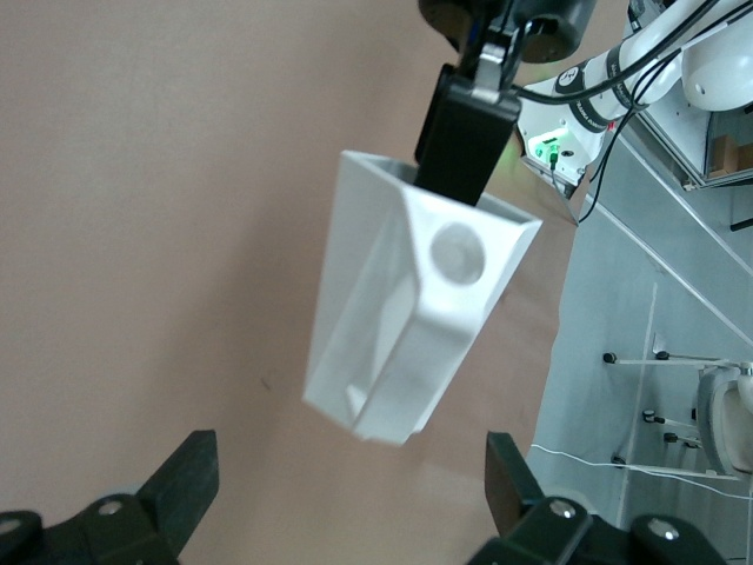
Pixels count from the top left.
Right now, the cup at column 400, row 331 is seventy-eight millimetres from the gripper tips.
